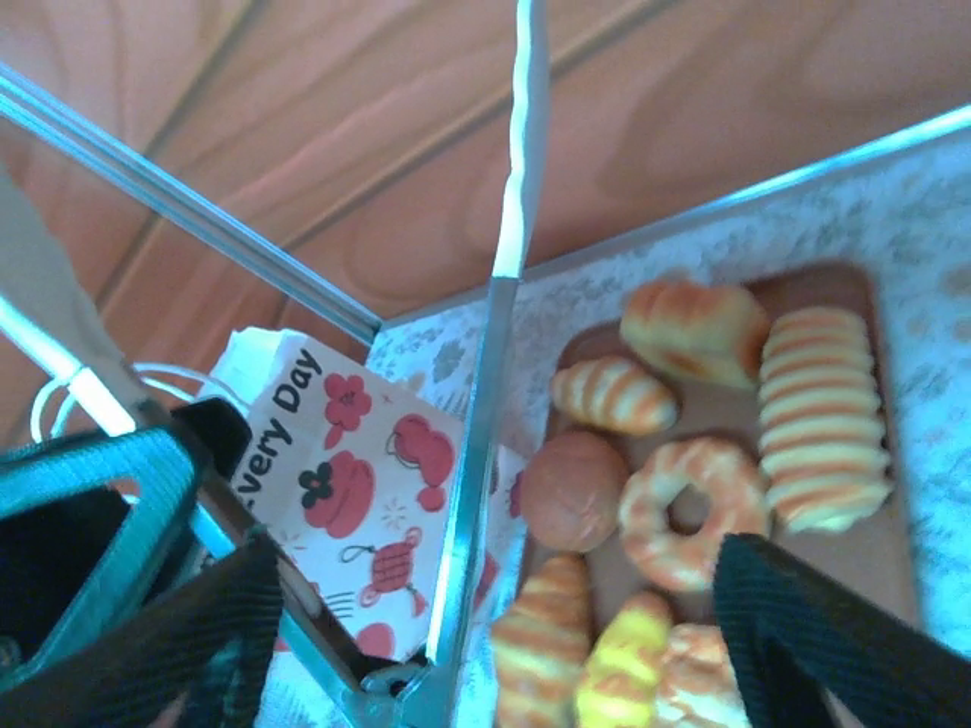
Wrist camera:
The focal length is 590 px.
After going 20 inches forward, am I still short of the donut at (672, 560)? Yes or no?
No.
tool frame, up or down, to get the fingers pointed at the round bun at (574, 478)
Move the gripper down.
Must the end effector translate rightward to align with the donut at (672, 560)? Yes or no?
Yes.
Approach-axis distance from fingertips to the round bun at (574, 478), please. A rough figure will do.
That'd be 29 centimeters.
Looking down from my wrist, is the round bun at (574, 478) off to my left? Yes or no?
No.
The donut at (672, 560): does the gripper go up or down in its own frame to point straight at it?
Move the gripper down.
